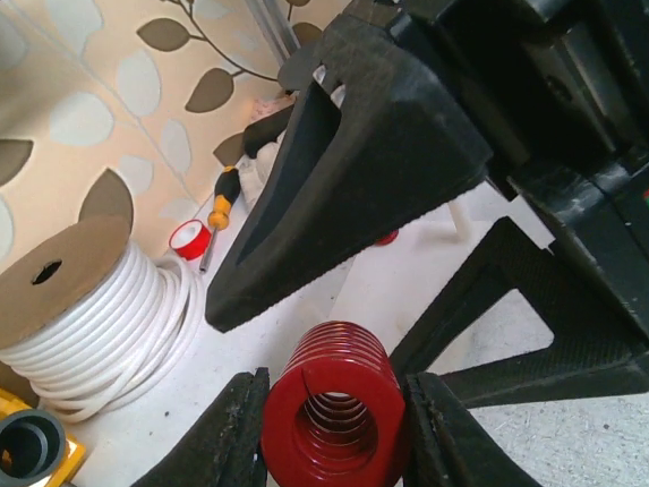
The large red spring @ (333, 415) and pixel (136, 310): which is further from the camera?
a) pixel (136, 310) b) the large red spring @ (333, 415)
a) pixel (136, 310)

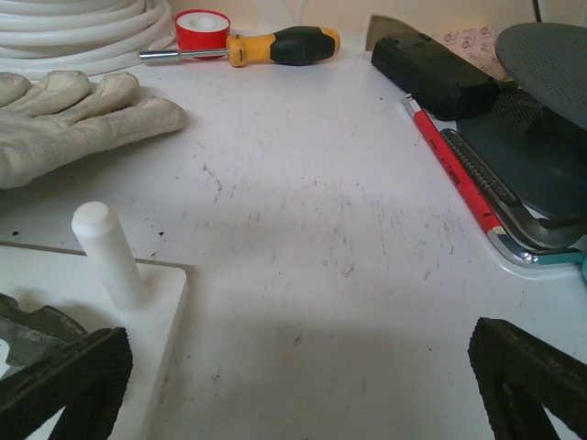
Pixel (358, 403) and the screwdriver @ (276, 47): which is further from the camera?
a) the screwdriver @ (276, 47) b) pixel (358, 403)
a) the screwdriver @ (276, 47)

